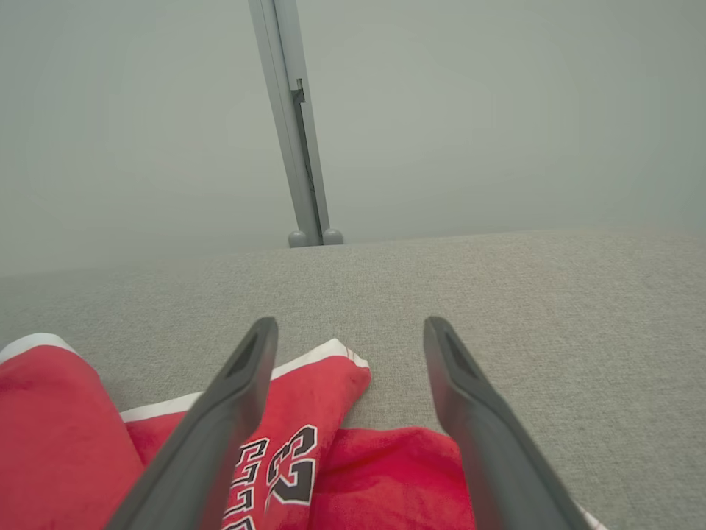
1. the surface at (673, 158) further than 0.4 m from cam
yep
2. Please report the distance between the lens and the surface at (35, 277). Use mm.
I'd say 432 mm.
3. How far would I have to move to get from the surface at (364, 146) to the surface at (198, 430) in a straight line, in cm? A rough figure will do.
Just about 64 cm.
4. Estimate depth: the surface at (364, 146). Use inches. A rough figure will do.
About 26 in.
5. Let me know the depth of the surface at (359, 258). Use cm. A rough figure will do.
I'd estimate 38 cm.
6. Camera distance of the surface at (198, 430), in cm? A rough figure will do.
The depth is 7 cm.
